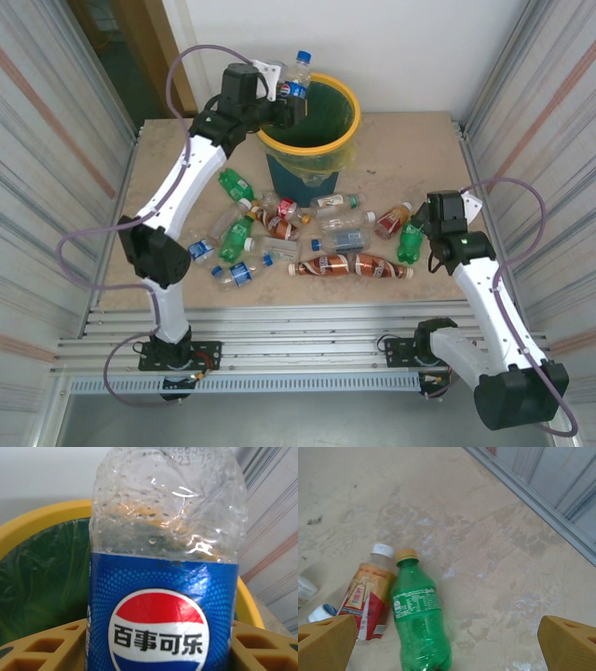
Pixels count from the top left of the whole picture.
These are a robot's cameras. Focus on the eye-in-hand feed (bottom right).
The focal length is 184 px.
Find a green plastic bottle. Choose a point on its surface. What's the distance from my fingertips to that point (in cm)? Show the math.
Where the fingertips would meet: pixel (447, 624), depth ≈ 9.4 cm
Green plastic bottle: pixel (420, 624), depth ≈ 21.0 cm
Forward = object depth − fingertip depth = 21.0 − 9.4 = 11.6 cm
Right of the fingertips ≈ -3.0 cm
Down from the fingertips ≈ 4.3 cm
Total distance = √(forward² + right² + down²) = √(11.6² + (-3.0)² + 4.3²) = 12.7 cm
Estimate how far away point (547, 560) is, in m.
0.27
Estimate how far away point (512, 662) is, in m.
0.24
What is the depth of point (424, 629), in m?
0.21
